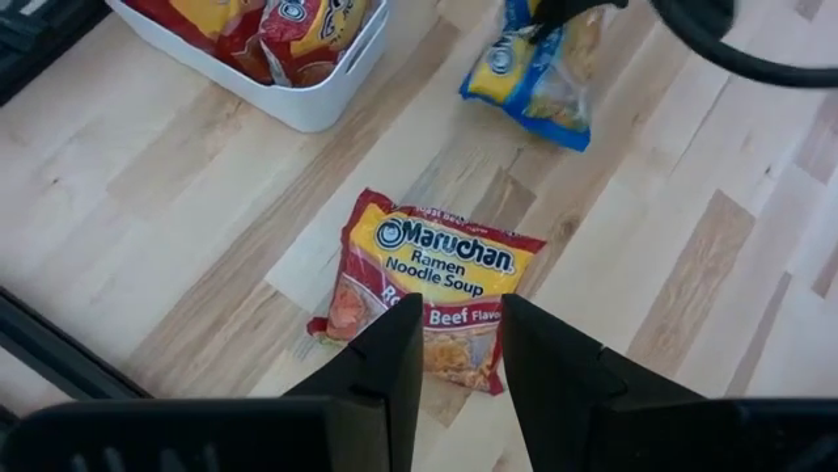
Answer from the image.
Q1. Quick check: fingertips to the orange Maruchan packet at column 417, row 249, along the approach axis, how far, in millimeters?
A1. Along where the gripper points, the separation between its tips and the orange Maruchan packet at column 417, row 249 is 166 mm.

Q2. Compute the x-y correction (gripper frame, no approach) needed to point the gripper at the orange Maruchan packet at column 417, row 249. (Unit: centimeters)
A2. The sideways and vertical offset from the gripper's axis to the orange Maruchan packet at column 417, row 249 is 1.5 cm to the left and 4.7 cm down.

